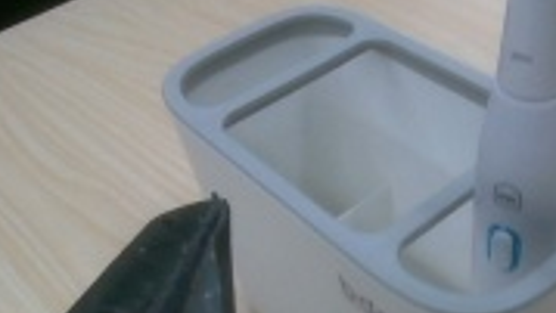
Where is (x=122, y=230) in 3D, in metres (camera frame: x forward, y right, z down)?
(0.348, -0.075, 0.038)

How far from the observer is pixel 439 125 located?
233 millimetres

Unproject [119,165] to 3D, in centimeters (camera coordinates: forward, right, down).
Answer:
(38.9, -8.5, 0.6)

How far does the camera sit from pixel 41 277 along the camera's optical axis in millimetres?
336

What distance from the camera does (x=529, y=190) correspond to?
0.475 feet

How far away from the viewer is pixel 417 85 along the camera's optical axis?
9.12 inches

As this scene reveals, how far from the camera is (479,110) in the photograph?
0.686 ft

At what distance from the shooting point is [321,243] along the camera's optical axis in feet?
0.559

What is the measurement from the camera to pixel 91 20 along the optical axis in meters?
0.529

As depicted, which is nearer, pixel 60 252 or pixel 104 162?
pixel 60 252

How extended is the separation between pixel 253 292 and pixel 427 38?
0.771ft

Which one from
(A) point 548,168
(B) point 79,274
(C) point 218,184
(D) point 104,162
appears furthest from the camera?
(D) point 104,162

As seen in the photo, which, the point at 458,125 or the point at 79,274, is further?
the point at 79,274

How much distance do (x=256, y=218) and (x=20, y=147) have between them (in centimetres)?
25.7

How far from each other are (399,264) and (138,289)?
9.2 cm

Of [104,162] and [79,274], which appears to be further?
[104,162]

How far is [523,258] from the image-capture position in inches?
6.15

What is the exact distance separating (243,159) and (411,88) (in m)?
0.074

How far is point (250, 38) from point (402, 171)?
0.078 metres

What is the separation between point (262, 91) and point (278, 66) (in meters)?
0.037

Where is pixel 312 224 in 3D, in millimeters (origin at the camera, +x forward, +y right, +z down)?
(170, 9, 17)

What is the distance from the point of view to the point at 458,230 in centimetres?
17.6

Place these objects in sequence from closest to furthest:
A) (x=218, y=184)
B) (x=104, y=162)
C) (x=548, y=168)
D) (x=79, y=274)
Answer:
(x=548, y=168), (x=218, y=184), (x=79, y=274), (x=104, y=162)
